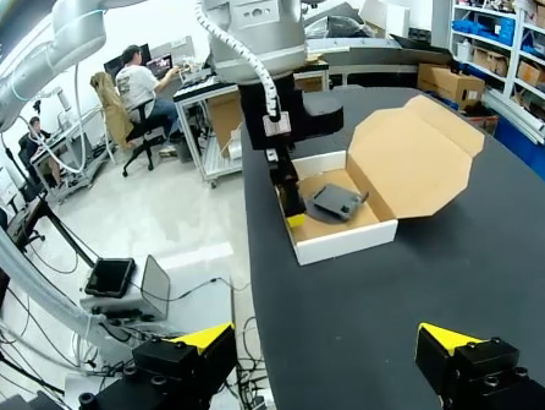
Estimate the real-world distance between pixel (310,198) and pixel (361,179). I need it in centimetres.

9.3 centimetres.

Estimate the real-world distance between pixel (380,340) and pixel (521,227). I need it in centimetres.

34.9 centimetres.

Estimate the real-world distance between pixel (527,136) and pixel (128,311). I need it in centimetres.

315.9 centimetres.

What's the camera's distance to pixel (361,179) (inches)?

16.6 inches.

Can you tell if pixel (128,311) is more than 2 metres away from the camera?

No.

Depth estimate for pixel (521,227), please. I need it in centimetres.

29.8 centimetres.

